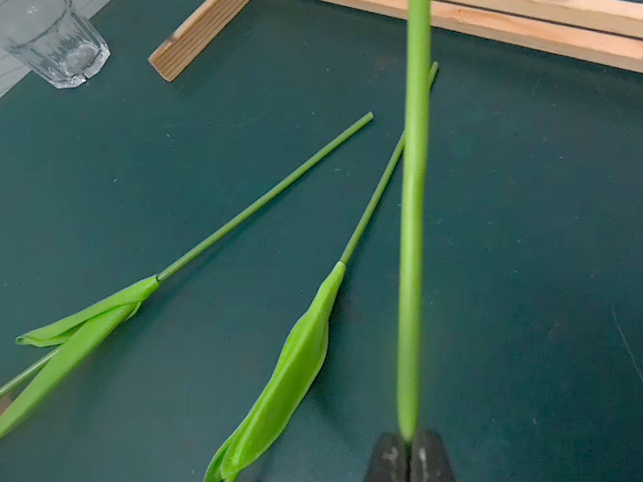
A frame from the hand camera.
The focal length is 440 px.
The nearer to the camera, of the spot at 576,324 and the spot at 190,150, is the spot at 576,324.
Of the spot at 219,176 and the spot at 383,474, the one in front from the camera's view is the spot at 383,474.
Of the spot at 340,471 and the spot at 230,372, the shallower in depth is the spot at 340,471.
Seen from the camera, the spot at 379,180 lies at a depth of 294 mm.
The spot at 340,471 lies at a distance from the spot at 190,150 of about 264 mm.
